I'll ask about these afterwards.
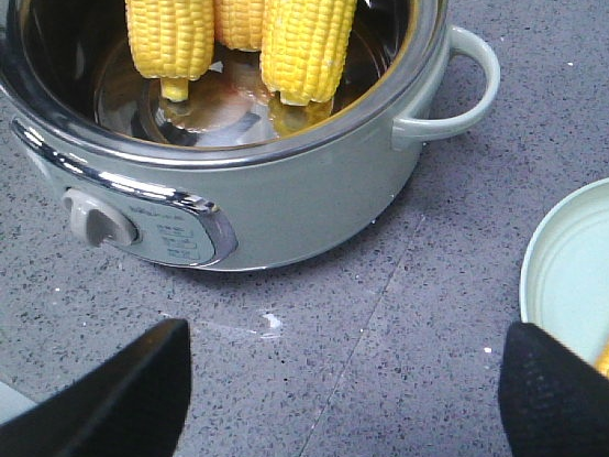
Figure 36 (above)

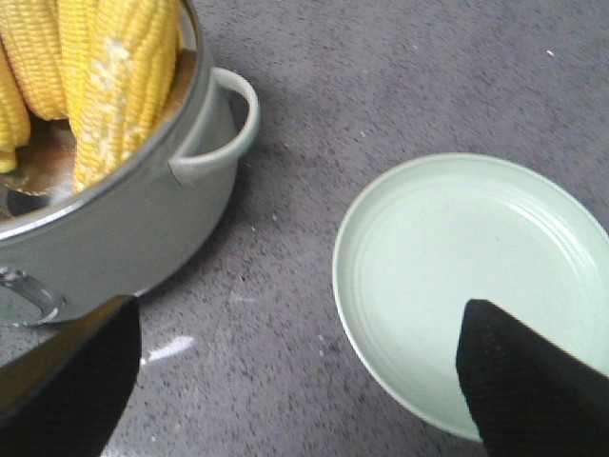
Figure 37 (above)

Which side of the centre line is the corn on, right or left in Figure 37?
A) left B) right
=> A)
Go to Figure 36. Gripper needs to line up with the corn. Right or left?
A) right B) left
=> B)
